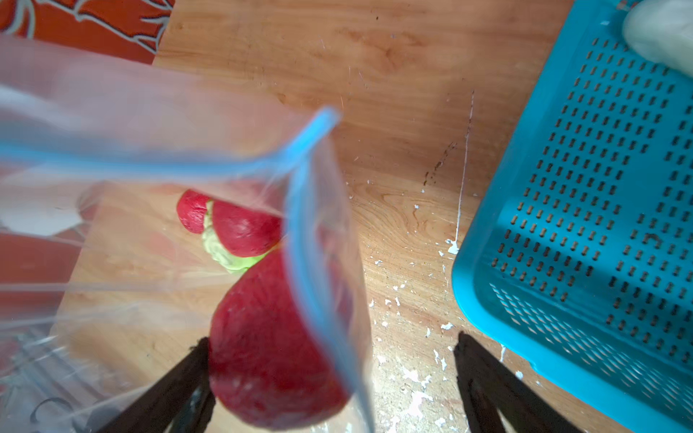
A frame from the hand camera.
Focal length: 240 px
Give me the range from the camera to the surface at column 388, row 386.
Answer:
26.4 cm
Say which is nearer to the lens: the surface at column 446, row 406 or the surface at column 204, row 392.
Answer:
the surface at column 204, row 392
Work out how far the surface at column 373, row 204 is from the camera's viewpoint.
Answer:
29.9 cm
